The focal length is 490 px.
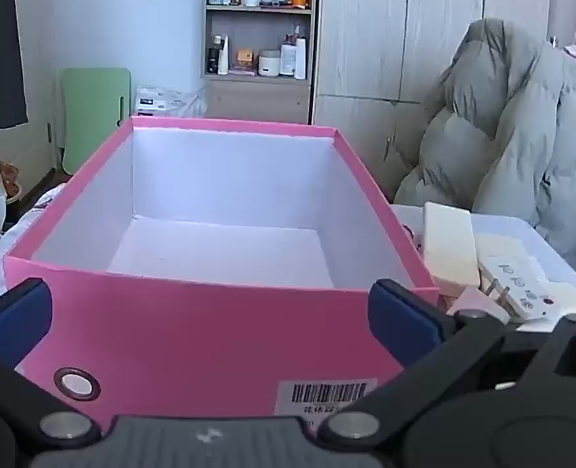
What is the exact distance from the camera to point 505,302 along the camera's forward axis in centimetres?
35.5

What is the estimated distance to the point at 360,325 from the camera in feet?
0.723

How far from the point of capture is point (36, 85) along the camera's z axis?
2.105 metres

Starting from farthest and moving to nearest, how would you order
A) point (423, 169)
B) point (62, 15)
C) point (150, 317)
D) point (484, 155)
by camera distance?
1. point (62, 15)
2. point (423, 169)
3. point (484, 155)
4. point (150, 317)

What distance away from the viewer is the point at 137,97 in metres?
2.177

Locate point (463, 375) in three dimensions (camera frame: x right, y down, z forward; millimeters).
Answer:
(31, 25, 78)

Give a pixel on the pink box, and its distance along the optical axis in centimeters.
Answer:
(194, 341), 21.8 centimeters

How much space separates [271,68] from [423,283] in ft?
6.682

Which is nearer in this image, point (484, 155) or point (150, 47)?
point (484, 155)

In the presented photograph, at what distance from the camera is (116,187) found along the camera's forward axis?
40.9 centimetres

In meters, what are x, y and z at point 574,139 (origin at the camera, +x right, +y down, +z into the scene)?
(0.601, -0.170, 0.875)

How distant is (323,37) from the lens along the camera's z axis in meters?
1.971

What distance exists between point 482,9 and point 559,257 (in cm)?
182.9

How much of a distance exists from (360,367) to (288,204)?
0.285m

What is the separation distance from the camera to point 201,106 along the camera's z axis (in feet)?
7.423

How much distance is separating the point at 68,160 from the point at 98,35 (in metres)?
0.720

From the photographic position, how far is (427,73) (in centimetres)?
205.6

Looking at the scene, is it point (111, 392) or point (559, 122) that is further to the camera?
point (559, 122)
